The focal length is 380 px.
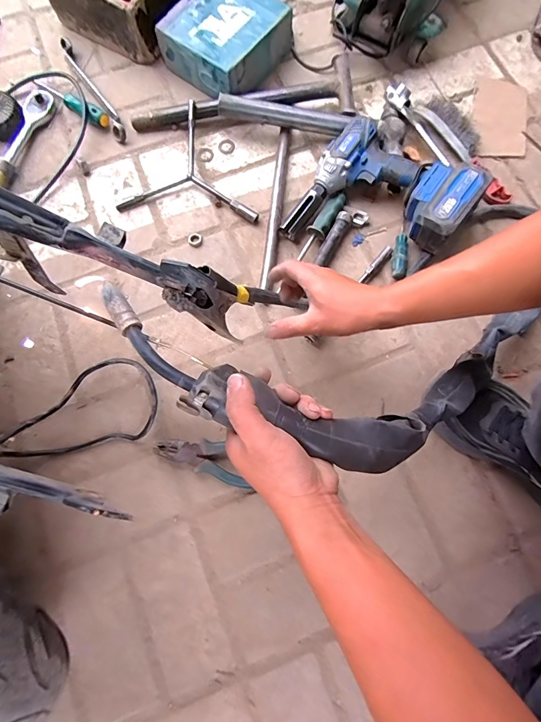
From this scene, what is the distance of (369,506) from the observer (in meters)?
0.52

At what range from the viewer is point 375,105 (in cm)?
68.5

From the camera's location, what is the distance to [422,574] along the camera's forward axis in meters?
0.50

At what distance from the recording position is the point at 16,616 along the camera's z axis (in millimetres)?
281

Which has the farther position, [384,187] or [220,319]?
[384,187]

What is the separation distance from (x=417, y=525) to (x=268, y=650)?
250mm

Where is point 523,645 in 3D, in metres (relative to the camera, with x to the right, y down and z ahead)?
(0.274, 0.308, 0.411)

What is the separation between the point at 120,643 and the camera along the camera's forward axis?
0.48m

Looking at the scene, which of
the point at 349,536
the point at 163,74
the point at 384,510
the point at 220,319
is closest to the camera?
the point at 349,536

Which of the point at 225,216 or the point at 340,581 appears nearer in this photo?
the point at 340,581

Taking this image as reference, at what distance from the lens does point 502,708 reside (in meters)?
0.22

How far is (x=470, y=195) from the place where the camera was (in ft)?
1.73

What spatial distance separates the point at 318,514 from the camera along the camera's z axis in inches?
10.72

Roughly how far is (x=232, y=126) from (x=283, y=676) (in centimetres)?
83.5

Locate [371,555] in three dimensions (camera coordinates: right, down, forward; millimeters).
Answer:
(71, 137, 268)

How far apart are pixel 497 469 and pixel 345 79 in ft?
2.15

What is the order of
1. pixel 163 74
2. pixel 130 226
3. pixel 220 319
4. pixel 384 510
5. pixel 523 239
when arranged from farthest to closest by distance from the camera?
pixel 163 74 → pixel 130 226 → pixel 384 510 → pixel 220 319 → pixel 523 239

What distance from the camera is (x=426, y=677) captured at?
0.730 ft

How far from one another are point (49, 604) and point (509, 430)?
0.62 meters

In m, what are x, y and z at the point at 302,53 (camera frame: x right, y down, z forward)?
(0.060, -0.577, 0.713)

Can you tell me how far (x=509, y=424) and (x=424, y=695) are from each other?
34.8 cm

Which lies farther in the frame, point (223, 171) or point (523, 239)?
point (223, 171)

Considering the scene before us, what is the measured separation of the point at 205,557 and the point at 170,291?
35.6cm
